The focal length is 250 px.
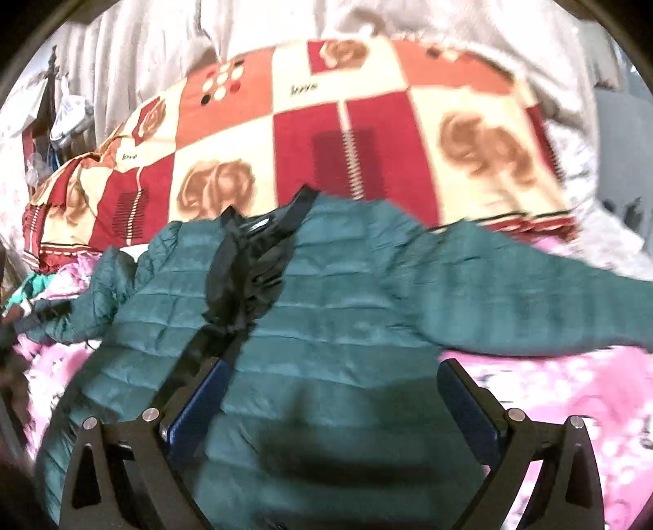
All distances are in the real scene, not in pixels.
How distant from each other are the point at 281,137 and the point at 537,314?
1.599ft

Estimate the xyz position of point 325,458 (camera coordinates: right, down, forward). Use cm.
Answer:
(-0.3, 11.3, 14.3)

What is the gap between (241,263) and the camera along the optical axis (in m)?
0.337

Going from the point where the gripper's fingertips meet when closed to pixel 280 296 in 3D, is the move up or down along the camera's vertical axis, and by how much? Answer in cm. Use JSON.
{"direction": "up", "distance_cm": 2.9}

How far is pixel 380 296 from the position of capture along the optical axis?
28.8 cm

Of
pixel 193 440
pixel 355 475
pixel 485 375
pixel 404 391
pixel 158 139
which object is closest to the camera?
pixel 193 440

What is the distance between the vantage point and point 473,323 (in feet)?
0.737

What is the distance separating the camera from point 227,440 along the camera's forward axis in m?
0.148

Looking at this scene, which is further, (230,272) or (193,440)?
(230,272)

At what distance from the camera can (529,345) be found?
19.3cm

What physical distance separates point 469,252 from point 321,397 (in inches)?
9.08

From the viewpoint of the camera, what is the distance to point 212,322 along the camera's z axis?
269 millimetres

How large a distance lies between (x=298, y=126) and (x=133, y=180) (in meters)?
0.470

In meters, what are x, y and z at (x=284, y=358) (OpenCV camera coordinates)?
(-0.041, 0.063, 0.224)

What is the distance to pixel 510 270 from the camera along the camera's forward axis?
0.813 ft

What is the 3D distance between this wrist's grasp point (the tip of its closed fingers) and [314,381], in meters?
0.083

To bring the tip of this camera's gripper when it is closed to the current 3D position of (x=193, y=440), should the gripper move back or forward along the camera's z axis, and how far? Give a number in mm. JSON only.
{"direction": "back", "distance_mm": 61}

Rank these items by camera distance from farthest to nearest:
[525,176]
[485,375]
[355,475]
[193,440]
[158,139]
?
[158,139], [525,176], [485,375], [355,475], [193,440]

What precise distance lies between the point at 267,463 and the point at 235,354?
0.381 feet

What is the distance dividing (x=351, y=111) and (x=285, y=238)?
0.901 ft

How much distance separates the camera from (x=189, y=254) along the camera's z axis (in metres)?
0.358

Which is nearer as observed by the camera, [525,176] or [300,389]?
[300,389]

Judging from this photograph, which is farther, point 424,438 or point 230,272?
point 230,272

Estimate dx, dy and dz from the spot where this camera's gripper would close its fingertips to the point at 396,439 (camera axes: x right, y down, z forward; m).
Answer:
(0.046, 0.070, 0.023)

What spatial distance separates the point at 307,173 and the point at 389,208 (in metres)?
0.162

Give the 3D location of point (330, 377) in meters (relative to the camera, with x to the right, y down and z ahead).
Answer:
(0.001, 0.075, 0.207)

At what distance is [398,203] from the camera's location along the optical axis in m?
0.387
